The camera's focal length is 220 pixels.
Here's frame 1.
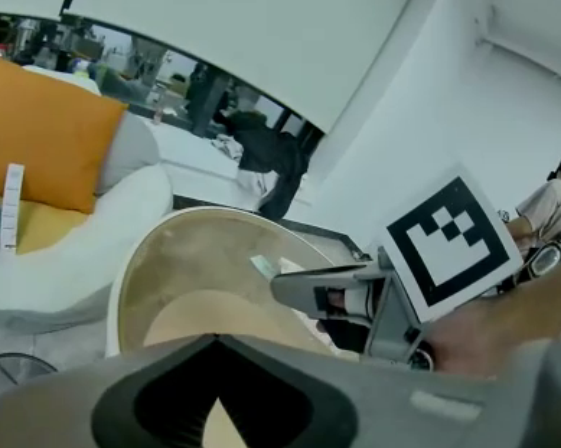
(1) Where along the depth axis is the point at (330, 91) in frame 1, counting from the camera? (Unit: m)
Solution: 1.37 m
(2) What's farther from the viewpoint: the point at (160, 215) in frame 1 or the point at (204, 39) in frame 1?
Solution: The point at (204, 39) in frame 1
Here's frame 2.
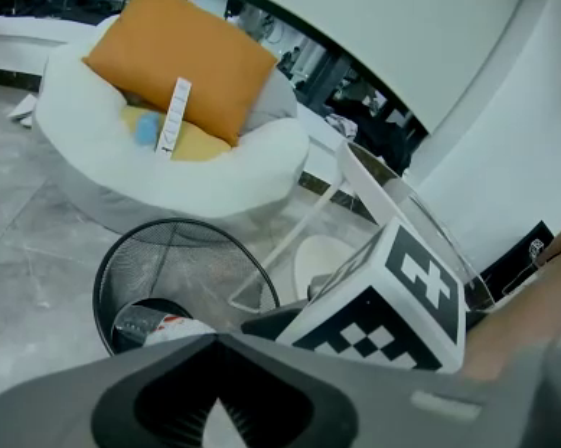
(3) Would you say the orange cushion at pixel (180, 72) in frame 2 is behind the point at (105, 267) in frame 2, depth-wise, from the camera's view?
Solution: Yes
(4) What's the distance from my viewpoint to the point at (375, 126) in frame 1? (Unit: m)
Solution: 1.51 m
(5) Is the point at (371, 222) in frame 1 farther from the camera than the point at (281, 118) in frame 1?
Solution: Yes
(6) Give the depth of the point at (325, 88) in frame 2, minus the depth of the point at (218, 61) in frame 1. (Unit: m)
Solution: 0.29 m
